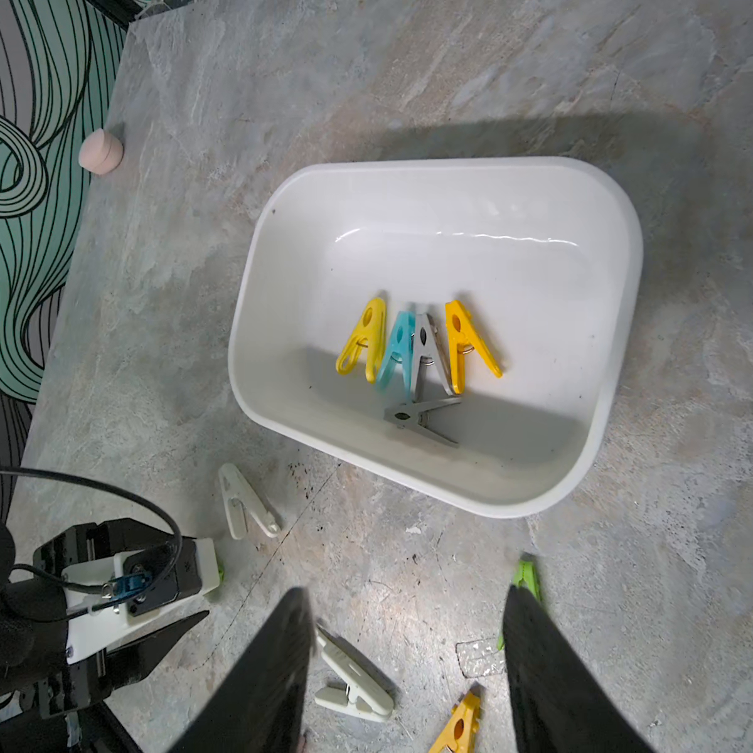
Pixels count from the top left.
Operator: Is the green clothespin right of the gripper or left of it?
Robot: The side of the gripper that the green clothespin is on is the right.
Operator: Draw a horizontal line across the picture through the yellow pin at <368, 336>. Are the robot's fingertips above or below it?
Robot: In the picture, the robot's fingertips are below the yellow pin at <368, 336>.
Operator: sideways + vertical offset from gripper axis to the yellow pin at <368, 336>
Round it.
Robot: Aligning the claw with the yellow pin at <368, 336> in the gripper frame takes 1 inch left and 1 inch down.
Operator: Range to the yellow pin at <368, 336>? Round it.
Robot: Along the camera's viewing axis, the yellow pin at <368, 336> is 12 inches out.
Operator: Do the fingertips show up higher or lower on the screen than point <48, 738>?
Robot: The fingertips are higher in the picture.
